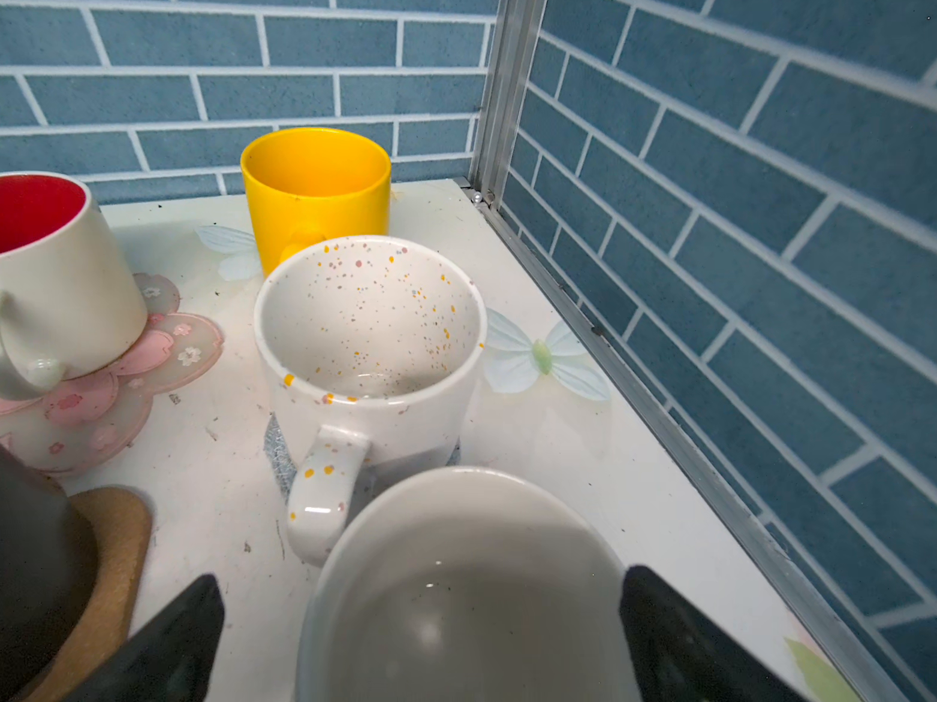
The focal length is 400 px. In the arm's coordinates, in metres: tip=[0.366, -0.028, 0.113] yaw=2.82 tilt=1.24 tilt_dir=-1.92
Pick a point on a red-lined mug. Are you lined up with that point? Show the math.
Red-lined mug: at (13, 277)
Spot straight below the gripper: (396, 667)
Gap right in the image ≈ -0.186 m
Gap up in the image ≈ 0.124 m
Image right, in the arm's axes = (cos(yaw), sin(yaw)) = (cos(2.82), sin(2.82)) = (-0.949, 0.316)
Image up, in the arm's axes = (-sin(yaw), cos(yaw)) = (-0.316, -0.949)
Move = gap right * image right + gap up * image up = -0.186 * (-0.949, 0.316) + 0.124 * (-0.316, -0.949) = (0.137, -0.176) m
Goal = tip + move = (0.366, -0.028) + (0.137, -0.176) = (0.503, -0.204) m
Distance to move = sqrt(0.137^2 + (-0.176)^2) = 0.223 m
Lined up (within 0.02 m)? 0.223 >= 0.02, so no
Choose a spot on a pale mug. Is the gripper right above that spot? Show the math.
Pale mug: at (461, 656)
Spot straight below the gripper: (396, 667)
Gap right in the image ≈ 0.026 m
Gap up in the image ≈ 0.003 m
Image right, in the arm's axes = (cos(yaw), sin(yaw)) = (cos(2.82), sin(2.82)) = (-0.949, 0.316)
Image up, in the arm's axes = (-sin(yaw), cos(yaw)) = (-0.316, -0.949)
Move = gap right * image right + gap up * image up = 0.026 * (-0.949, 0.316) + 0.003 * (-0.316, -0.949) = (-0.026, 0.005) m
Goal = tip + move = (0.366, -0.028) + (-0.026, 0.005) = (0.340, -0.023) m
Distance to move = sqrt((-0.026)^2 + 0.005^2) = 0.026 m
Lined up (within 0.02 m)? 0.026 >= 0.02, so no
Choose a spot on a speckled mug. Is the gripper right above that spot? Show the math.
Speckled mug: at (371, 333)
Spot straight below the gripper: (396, 667)
Gap right in the image ≈ -0.020 m
Gap up in the image ≈ 0.133 m
Image right, in the arm's axes = (cos(yaw), sin(yaw)) = (cos(2.82), sin(2.82)) = (-0.949, 0.316)
Image up, in the arm's axes = (-sin(yaw), cos(yaw)) = (-0.316, -0.949)
Move = gap right * image right + gap up * image up = -0.020 * (-0.949, 0.316) + 0.133 * (-0.316, -0.949) = (-0.023, -0.133) m
Goal = tip + move = (0.366, -0.028) + (-0.023, -0.133) = (0.343, -0.161) m
Distance to move = sqrt((-0.023)^2 + (-0.133)^2) = 0.135 m
Lined up (within 0.02 m)? 0.135 >= 0.02, so no
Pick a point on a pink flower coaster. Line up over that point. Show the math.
Pink flower coaster: at (107, 395)
Spot straight below the gripper: (396, 667)
Gap right in the image ≈ -0.175 m
Gap up in the image ≈ 0.119 m
Image right, in the arm's axes = (cos(yaw), sin(yaw)) = (cos(2.82), sin(2.82)) = (-0.949, 0.316)
Image up, in the arm's axes = (-sin(yaw), cos(yaw)) = (-0.316, -0.949)
Move = gap right * image right + gap up * image up = -0.175 * (-0.949, 0.316) + 0.119 * (-0.316, -0.949) = (0.128, -0.168) m
Goal = tip + move = (0.366, -0.028) + (0.128, -0.168) = (0.494, -0.196) m
Distance to move = sqrt(0.128^2 + (-0.168)^2) = 0.211 m
Lined up to begin with (within 0.02 m)? 0.211 >= 0.02, so no
